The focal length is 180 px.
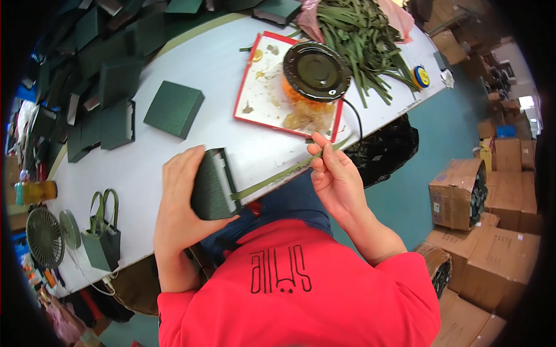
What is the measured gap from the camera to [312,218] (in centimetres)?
41.9

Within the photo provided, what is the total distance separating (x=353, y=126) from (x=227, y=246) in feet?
1.340

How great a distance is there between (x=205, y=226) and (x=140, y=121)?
0.265 m

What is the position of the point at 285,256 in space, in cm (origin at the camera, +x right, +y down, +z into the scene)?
(1.2, 12.5, 25.1)

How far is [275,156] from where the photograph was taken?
0.323m

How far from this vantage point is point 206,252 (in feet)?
1.471

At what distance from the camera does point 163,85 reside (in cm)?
25.2

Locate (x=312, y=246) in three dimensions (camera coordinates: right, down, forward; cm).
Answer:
(5.6, 11.6, 26.4)

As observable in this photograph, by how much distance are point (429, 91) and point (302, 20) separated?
45.8 cm

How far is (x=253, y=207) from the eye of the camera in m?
0.586

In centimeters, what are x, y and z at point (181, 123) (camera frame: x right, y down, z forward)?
(-16.3, -8.7, 26.3)

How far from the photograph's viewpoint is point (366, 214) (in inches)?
9.96

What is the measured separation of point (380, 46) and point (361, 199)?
16.60 inches

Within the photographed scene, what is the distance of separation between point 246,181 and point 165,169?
0.148 m

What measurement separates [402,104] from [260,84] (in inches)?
14.60

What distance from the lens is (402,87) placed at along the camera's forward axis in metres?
0.363

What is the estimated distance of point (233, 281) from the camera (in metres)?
0.214

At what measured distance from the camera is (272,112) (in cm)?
31.4
